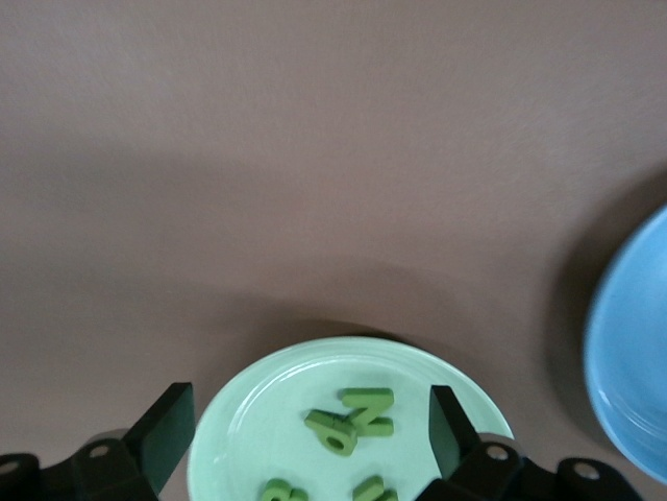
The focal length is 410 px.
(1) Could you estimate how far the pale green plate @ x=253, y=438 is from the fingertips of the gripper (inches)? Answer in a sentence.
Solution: The distance from the fingertips to the pale green plate @ x=253, y=438 is 4.6 inches.
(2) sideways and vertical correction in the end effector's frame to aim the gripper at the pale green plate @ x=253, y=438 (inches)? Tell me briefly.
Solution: Move 1.7 inches left and 2.5 inches down.
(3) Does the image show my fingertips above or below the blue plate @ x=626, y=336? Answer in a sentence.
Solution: In the image, the fingertips are below the blue plate @ x=626, y=336.
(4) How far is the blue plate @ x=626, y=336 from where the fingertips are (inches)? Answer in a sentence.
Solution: The separation between the fingertips and the blue plate @ x=626, y=336 measures 7.2 inches.
